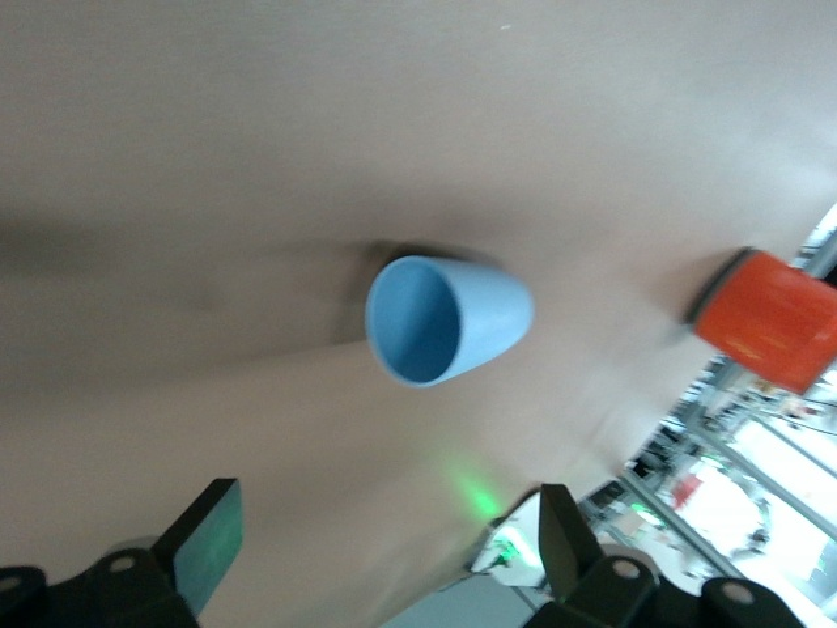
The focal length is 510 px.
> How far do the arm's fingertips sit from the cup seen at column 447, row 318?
212 mm
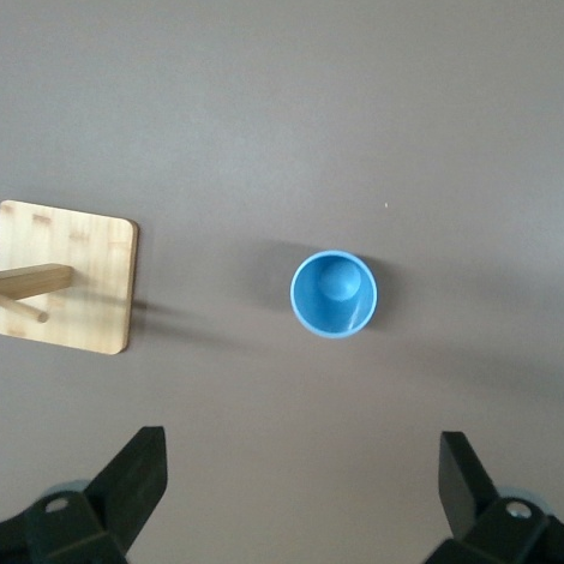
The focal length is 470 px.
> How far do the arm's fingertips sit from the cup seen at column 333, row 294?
364 mm
